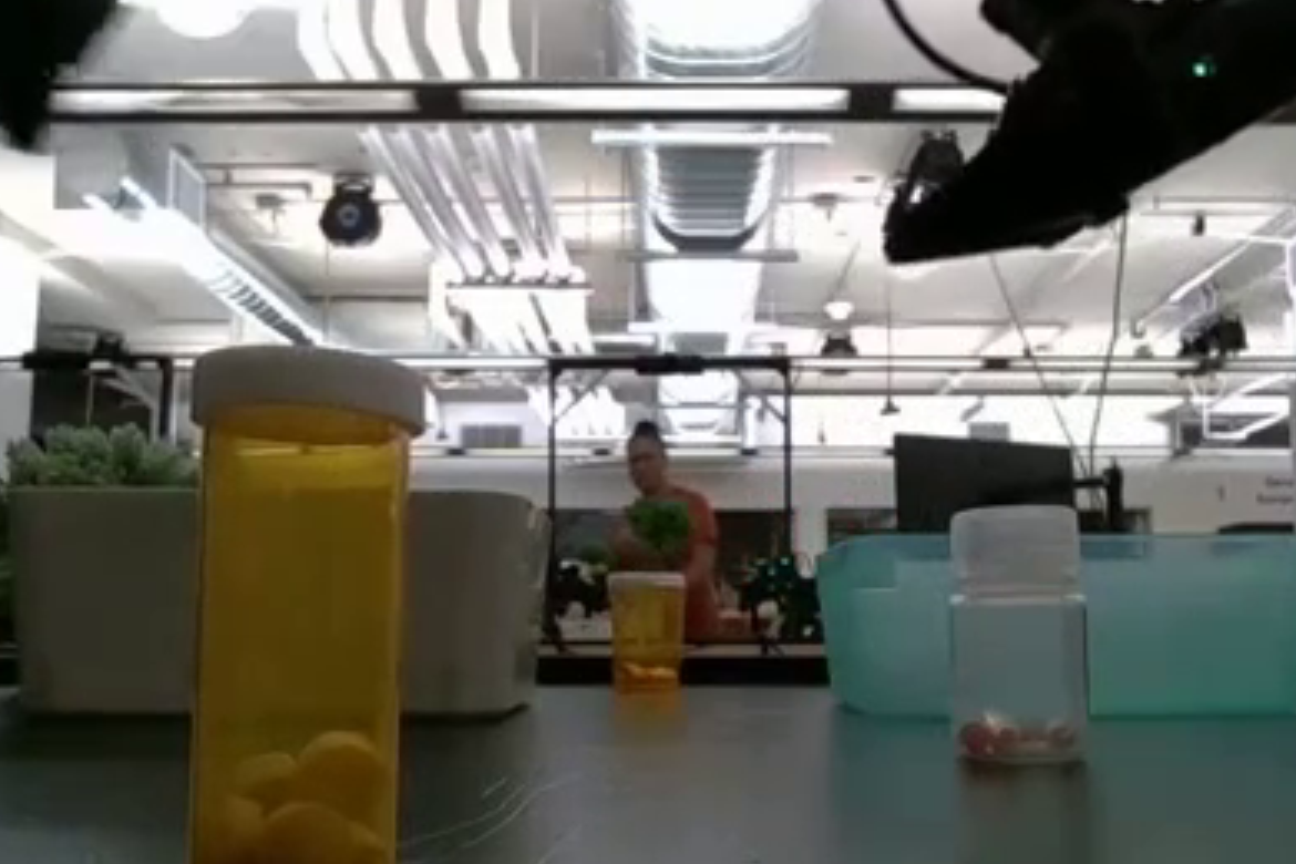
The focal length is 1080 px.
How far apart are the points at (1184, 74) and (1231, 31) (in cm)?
2.3
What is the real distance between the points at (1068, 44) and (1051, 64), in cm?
11.5
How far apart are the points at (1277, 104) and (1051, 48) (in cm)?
12.2
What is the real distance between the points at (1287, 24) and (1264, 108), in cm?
3.1
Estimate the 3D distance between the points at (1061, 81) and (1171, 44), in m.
0.04
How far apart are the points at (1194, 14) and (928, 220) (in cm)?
12.8
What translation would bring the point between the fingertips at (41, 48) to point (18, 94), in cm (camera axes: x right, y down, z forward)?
-1.6, 0.4, 1.7
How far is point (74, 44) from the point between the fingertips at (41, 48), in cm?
11.5
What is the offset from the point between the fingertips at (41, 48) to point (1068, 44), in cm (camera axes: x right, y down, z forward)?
28.0, -5.3, 12.0
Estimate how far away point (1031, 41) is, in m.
0.47
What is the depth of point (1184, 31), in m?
0.43
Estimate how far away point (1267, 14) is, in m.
0.42
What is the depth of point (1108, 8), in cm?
36.8
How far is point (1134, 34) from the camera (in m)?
0.37
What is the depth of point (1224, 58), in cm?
42.4
